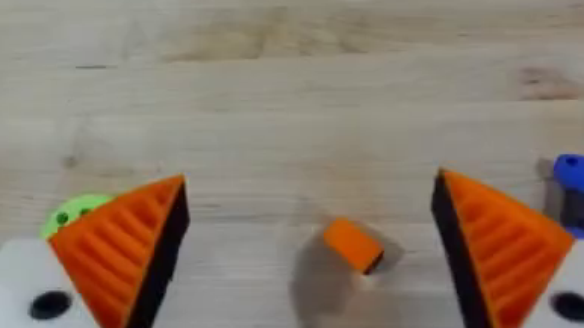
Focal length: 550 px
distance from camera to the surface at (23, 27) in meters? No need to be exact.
0.50
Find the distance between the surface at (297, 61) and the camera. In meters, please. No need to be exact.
0.45
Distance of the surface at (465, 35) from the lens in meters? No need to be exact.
0.44
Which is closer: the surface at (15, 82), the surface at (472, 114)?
surface at (472, 114)
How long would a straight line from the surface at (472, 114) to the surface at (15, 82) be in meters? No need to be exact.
0.39
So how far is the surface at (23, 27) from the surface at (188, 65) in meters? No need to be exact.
0.16
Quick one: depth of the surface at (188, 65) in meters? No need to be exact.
0.47
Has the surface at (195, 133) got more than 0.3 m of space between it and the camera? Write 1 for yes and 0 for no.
1
